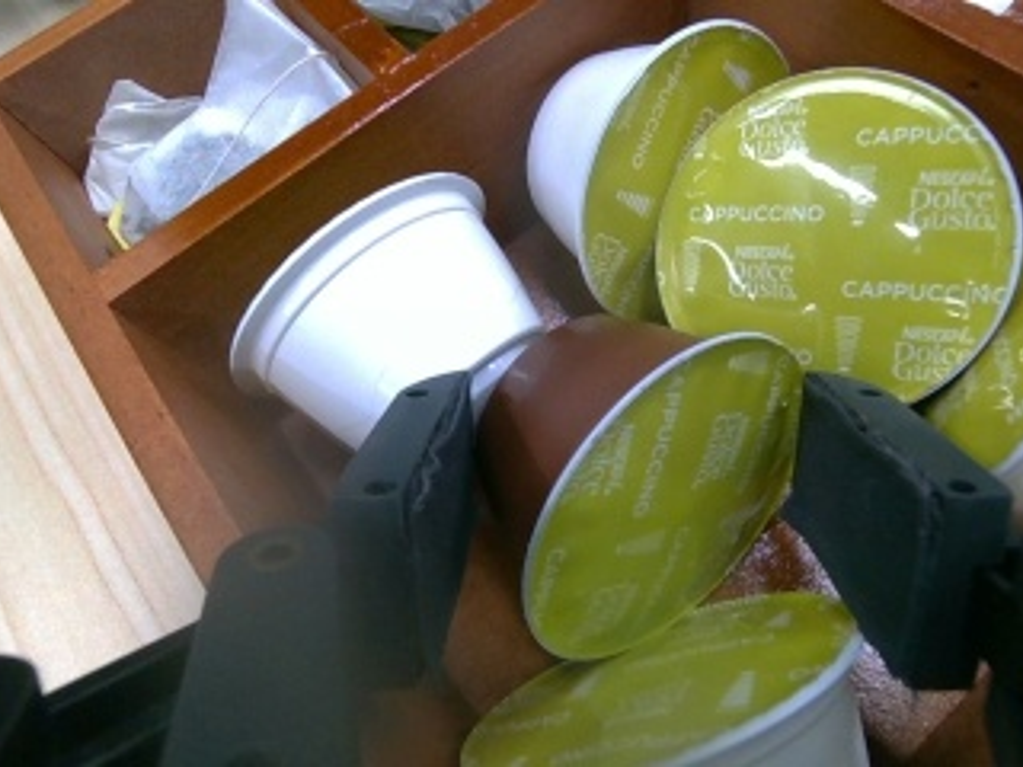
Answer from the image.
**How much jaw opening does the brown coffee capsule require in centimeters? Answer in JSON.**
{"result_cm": 3.8}

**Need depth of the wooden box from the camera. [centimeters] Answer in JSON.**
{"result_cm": 10.7}

